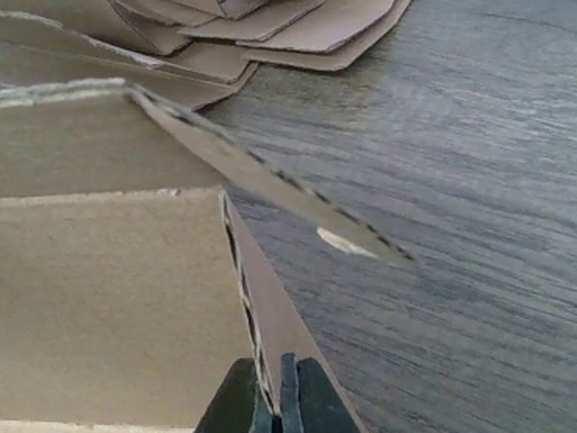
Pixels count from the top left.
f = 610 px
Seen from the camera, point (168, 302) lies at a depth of 4.7 inches.
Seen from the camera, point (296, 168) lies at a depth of 10.8 inches.
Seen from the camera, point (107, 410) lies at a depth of 7.0 inches.
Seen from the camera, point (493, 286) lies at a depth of 8.7 inches.
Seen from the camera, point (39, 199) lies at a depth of 3.8 inches.
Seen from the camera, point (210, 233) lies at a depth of 3.9 inches.
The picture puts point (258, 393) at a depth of 3.3 inches.
